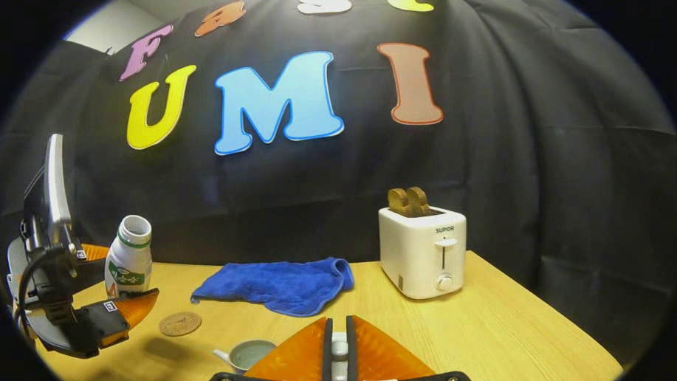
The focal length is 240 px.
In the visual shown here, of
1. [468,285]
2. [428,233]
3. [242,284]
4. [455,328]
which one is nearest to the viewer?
[455,328]

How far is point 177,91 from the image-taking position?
592 mm

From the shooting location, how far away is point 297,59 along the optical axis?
60.6cm

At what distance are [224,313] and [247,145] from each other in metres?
0.486

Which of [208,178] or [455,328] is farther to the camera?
[208,178]

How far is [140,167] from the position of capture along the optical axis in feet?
1.978

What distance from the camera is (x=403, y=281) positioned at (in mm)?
380

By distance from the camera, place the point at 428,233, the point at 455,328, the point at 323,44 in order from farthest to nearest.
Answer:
the point at 323,44 → the point at 428,233 → the point at 455,328

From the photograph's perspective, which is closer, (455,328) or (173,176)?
(455,328)

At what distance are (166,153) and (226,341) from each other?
66.4 cm

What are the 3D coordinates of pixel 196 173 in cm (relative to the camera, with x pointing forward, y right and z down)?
(62.2, -42.5, -7.0)

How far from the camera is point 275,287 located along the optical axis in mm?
431

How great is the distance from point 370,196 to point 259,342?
49.1cm

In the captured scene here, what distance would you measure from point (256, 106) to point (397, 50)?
470 mm

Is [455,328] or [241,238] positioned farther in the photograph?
[241,238]

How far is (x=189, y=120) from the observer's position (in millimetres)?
613

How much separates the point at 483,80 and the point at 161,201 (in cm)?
112.4

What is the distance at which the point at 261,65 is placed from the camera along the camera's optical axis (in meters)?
0.610

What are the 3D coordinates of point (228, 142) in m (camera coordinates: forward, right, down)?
(0.616, -0.312, -0.166)

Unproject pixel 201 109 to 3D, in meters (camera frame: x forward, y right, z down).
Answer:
(0.614, -0.423, -0.304)

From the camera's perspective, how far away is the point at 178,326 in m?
0.275

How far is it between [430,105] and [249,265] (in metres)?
0.709

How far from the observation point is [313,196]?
62.0 cm
